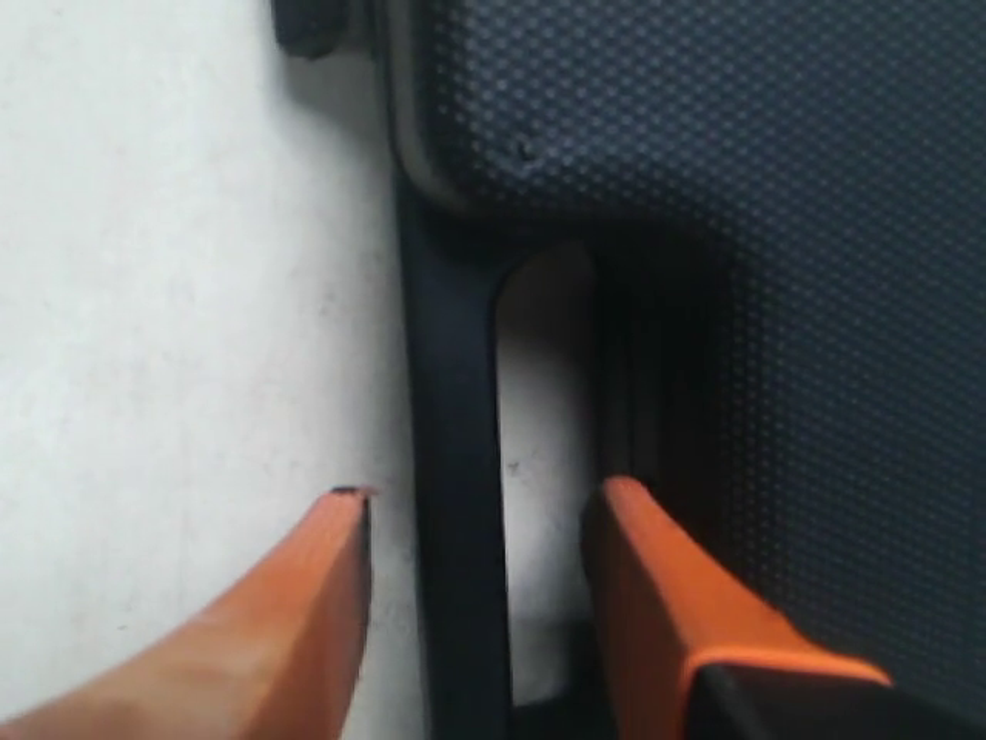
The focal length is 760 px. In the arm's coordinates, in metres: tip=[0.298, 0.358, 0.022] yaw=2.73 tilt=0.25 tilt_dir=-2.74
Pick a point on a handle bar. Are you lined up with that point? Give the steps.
Handle bar: at (453, 386)
Spot straight below the gripper: (486, 537)
Gap right in the picture: about -0.005 m
Gap up in the picture: about 0.025 m
Picture right, in the arm's axes = (cos(yaw), sin(yaw)) = (cos(2.73), sin(2.73)) = (-0.916, 0.400)
Picture up, in the arm's axes = (-sin(yaw), cos(yaw)) = (-0.400, -0.916)
Move = gap right * picture right + gap up * picture up = -0.005 * (-0.916, 0.400) + 0.025 * (-0.400, -0.916) = (-0.005, -0.025) m
Goal = tip + move = (0.298, 0.358) + (-0.005, -0.025) = (0.293, 0.333) m
Length of the move = sqrt((-0.005)^2 + (-0.025)^2) = 0.025 m
Lined up (within 0.02 m)? 0.025 >= 0.02, so no
